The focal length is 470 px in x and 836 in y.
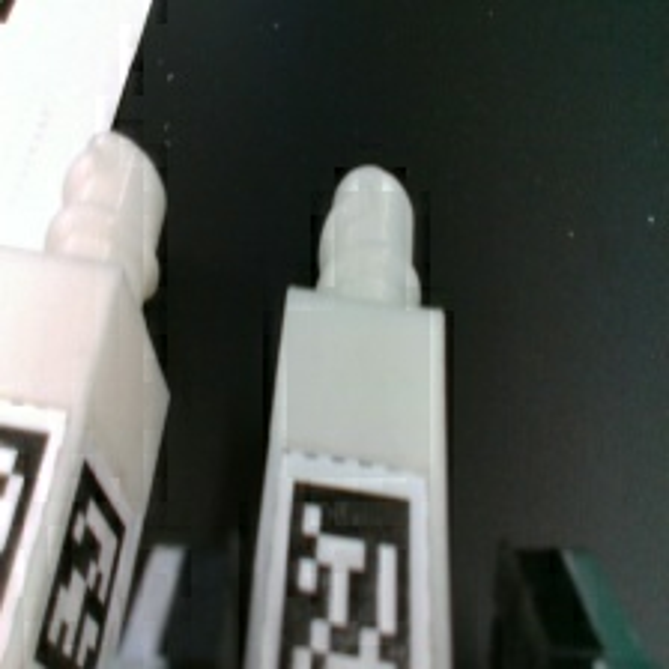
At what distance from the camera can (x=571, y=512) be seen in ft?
0.347

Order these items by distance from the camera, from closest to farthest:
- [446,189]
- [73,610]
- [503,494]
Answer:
1. [73,610]
2. [503,494]
3. [446,189]

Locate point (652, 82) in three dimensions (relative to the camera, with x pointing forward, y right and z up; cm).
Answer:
(14.9, 9.9, 4.4)

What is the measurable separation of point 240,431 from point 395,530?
0.050 m

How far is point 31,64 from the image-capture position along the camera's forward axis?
0.156 metres

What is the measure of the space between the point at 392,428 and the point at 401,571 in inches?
0.54

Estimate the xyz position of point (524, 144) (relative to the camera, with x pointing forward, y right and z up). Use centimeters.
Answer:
(14.1, 5.5, 3.1)

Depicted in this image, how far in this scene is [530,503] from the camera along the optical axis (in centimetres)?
10.7

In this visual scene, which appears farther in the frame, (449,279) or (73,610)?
(449,279)

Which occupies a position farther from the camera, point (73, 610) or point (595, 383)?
point (595, 383)

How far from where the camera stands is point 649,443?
11.1 centimetres

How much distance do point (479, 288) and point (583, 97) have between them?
5.6cm

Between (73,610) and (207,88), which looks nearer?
(73,610)

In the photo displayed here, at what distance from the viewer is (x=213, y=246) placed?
13.1 centimetres

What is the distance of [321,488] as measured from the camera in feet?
0.254

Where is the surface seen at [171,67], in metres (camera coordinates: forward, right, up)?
(0.154, -0.055, 0.048)

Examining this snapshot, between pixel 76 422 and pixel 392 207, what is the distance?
6.5 cm

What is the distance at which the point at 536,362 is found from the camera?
11.8cm

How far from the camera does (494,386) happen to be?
0.380 ft

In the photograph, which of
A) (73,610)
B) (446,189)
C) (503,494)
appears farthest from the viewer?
(446,189)

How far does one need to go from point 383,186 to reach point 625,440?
0.218 ft

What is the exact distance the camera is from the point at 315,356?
84mm
